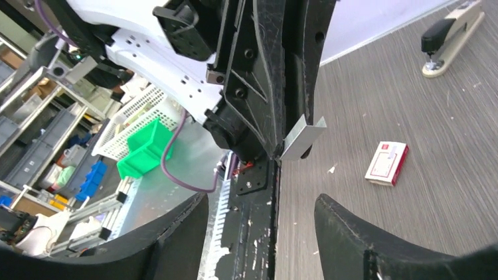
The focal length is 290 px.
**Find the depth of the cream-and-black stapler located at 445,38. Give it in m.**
0.441

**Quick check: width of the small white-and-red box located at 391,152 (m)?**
0.042

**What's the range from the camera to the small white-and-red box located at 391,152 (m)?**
0.418

